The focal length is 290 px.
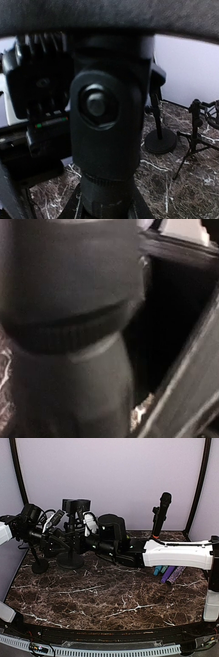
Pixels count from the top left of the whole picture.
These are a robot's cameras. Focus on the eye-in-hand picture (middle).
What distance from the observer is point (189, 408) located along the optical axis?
2.29 inches

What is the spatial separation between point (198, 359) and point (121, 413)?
23mm

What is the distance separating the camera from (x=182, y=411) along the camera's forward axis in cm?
5.8

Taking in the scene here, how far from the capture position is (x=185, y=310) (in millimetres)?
98

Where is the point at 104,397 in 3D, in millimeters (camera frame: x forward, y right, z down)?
(47, -1, 11)

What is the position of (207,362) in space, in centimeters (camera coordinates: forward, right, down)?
(6.2, 2.2, 0.8)

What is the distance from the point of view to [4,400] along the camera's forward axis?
1.378ft

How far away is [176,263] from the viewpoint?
0.299 feet

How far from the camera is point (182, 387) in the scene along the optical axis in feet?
0.20

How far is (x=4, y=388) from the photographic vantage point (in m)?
0.44

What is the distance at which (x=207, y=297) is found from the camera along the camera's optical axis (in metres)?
0.09

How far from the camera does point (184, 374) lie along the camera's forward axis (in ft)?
0.20

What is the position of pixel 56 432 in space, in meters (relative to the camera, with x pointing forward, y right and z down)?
(0.048, -0.009, 0.018)
